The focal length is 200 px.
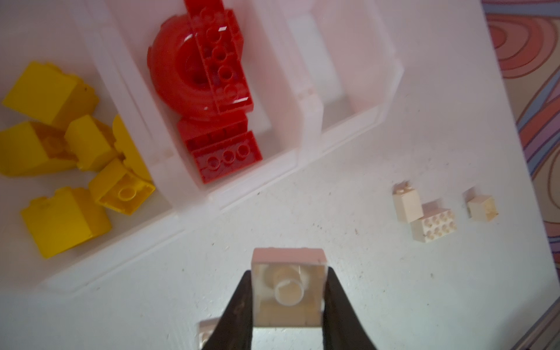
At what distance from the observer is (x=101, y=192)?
15.9 centimetres

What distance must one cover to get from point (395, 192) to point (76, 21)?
14.28 inches

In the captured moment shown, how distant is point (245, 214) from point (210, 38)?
16.4 cm

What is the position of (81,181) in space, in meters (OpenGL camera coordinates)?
(-0.183, -0.009, -0.179)

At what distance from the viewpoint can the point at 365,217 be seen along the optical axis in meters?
0.272

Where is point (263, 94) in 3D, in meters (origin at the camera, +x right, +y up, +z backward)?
(-0.020, 0.080, -0.220)

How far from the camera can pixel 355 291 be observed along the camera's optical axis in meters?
0.259

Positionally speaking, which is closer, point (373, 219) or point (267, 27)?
point (267, 27)

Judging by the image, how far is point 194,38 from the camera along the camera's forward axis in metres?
0.169

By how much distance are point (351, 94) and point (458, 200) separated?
25.5 centimetres

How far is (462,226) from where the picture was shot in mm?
327

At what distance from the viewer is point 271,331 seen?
223 mm

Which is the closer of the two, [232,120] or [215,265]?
[232,120]

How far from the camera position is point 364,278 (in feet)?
0.869

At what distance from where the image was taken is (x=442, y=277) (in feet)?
1.004

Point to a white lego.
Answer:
[289,270]

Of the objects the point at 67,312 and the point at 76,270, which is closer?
the point at 76,270

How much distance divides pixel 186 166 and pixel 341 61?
0.759 feet
